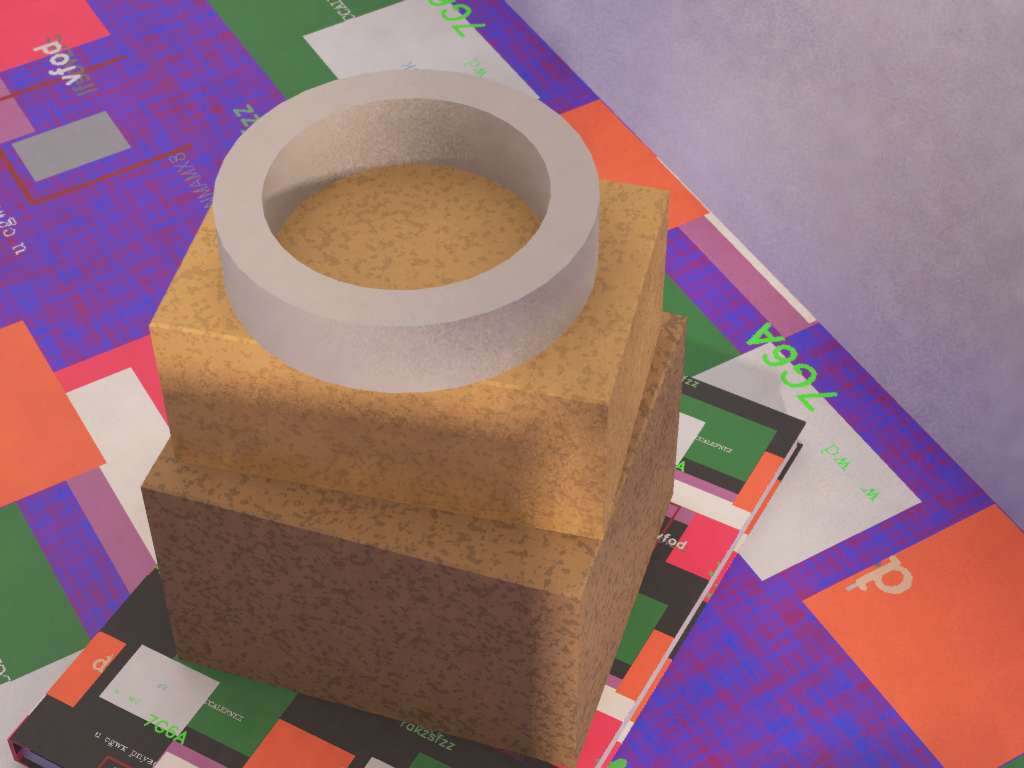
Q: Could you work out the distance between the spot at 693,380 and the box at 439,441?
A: 191 mm
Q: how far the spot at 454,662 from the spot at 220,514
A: 80 mm
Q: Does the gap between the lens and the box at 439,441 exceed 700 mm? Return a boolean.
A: False
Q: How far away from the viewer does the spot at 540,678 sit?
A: 567 mm
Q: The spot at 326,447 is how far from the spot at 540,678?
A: 91 mm
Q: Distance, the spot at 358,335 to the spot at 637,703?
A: 187 mm
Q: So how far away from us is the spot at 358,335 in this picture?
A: 495 mm
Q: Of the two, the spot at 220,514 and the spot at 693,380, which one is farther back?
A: The spot at 693,380
